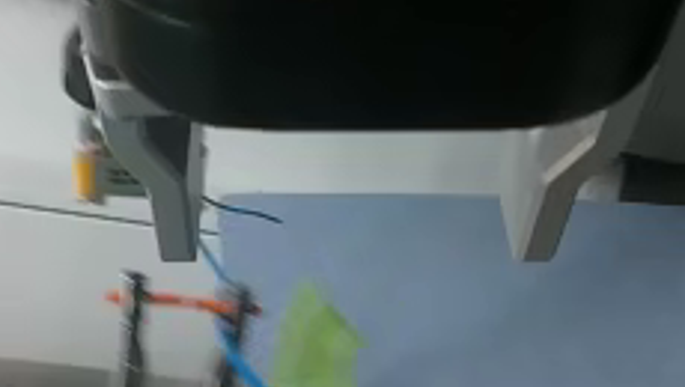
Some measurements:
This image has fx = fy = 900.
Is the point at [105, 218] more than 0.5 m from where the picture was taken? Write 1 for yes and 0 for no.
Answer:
1
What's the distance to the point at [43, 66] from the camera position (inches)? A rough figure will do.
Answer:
Roughly 50 in
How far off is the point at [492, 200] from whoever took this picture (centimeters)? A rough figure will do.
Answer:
Roughly 118 cm
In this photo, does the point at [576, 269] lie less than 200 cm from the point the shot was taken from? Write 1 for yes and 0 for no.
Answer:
1
